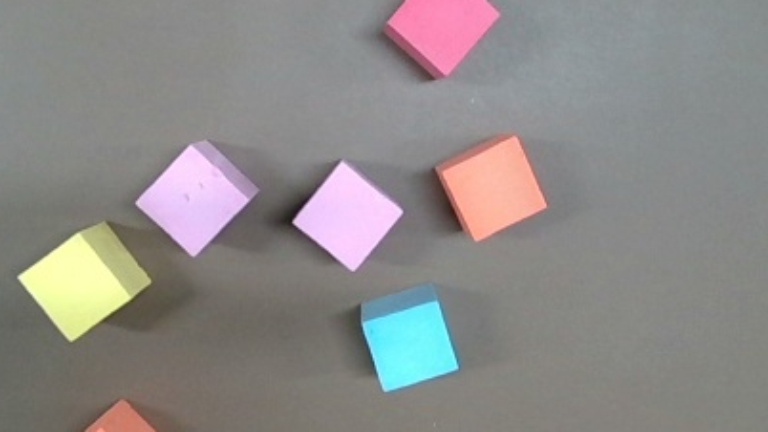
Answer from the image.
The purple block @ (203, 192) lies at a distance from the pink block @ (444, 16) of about 21.8 centimeters.
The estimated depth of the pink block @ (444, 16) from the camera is 53.7 centimeters.
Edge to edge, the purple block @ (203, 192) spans 6.8 centimeters.
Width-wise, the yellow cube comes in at 7.6 centimeters.
